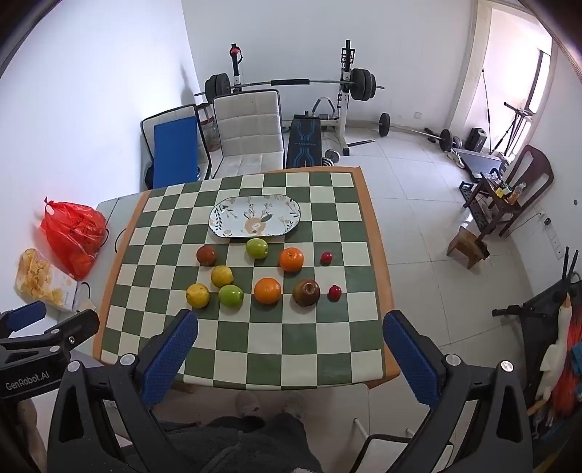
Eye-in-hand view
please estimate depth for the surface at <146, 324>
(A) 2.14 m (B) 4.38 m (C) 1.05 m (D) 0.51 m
D
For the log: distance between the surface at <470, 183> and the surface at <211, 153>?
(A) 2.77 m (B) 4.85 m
A
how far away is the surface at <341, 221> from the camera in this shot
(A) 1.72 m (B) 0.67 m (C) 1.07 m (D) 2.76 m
B
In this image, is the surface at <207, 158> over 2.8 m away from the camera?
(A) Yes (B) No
B
